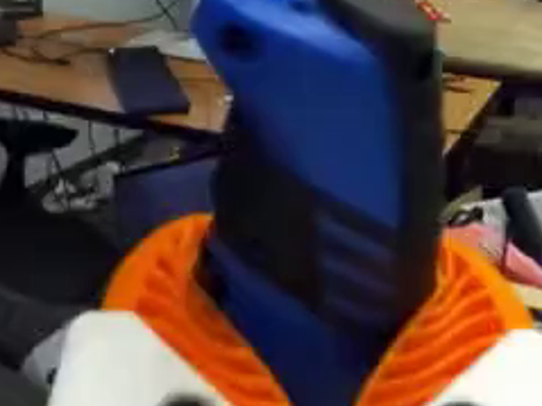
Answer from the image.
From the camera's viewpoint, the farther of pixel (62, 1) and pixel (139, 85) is pixel (62, 1).
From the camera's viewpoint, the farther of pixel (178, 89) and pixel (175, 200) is pixel (178, 89).
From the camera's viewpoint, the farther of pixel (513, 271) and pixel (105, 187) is pixel (105, 187).
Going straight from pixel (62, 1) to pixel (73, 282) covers 1.6 m.
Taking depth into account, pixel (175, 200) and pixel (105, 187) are 2.0 m apart.
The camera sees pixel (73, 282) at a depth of 1.7 m.
